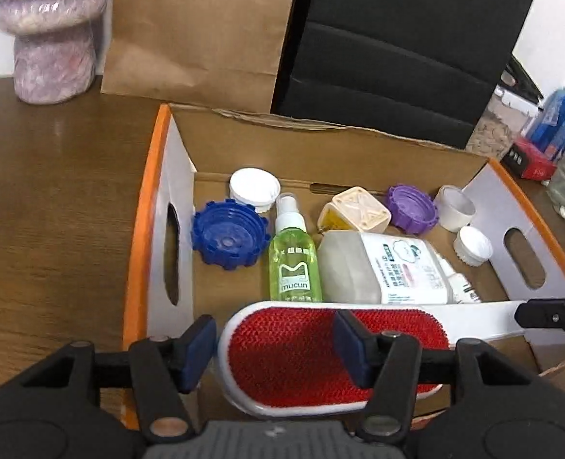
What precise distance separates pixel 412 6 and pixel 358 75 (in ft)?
0.32

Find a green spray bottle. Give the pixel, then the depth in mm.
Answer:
(294, 265), 225 mm

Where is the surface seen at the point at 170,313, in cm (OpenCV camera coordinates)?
(-5.6, 4.2, 17.2)

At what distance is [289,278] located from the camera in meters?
0.22

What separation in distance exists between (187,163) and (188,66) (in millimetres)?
163

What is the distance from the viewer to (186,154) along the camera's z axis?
0.27 m

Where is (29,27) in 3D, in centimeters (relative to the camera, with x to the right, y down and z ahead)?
(-25.3, -20.3, 25.4)

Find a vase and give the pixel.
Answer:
[51,0]

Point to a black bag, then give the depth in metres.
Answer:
(405, 20), 0.316 metres

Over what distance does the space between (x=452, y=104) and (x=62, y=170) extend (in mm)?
429

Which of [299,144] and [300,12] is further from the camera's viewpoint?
[300,12]

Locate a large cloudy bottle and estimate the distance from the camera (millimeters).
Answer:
(381, 270), 219 millimeters

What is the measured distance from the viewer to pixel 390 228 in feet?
1.05

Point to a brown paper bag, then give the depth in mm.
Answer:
(201,0), 320 mm

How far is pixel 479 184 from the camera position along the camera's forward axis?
0.35 m

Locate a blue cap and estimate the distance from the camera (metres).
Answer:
[230, 238], 0.241 metres

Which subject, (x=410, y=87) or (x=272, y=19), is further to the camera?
(x=410, y=87)

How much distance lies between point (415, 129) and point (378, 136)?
0.462 feet

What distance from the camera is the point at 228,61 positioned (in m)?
0.36

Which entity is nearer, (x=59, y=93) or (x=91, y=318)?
(x=91, y=318)

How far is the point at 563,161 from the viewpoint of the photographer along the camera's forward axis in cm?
48.1

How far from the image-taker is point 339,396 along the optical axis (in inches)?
5.60

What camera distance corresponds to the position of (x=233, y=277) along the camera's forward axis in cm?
24.1
